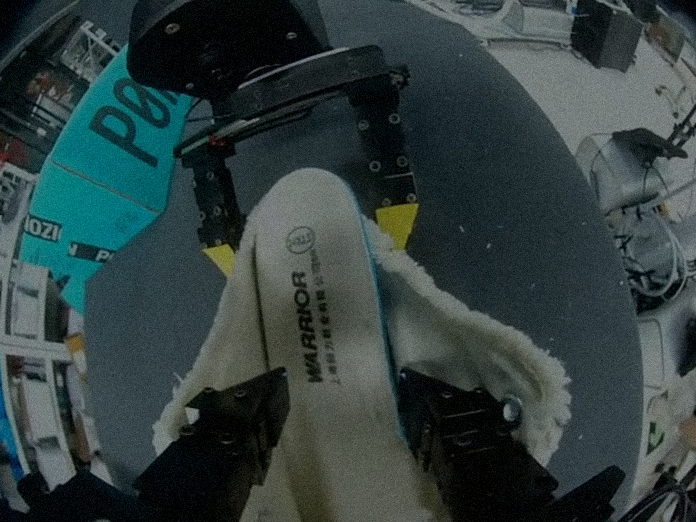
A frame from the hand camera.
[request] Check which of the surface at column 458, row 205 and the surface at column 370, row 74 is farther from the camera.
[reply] the surface at column 458, row 205
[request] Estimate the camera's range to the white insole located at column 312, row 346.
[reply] ~111 mm
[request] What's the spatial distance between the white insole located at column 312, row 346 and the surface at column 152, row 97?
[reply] ~367 mm
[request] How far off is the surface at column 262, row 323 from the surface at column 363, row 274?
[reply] ~54 mm
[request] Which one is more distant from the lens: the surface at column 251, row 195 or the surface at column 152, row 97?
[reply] the surface at column 152, row 97
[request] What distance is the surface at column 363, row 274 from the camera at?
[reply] ~112 mm
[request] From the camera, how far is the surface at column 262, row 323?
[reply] ~122 mm
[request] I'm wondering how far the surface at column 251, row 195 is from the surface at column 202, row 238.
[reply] ~73 mm
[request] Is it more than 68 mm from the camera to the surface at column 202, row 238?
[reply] yes
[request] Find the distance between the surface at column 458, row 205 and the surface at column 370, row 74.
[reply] ~92 mm
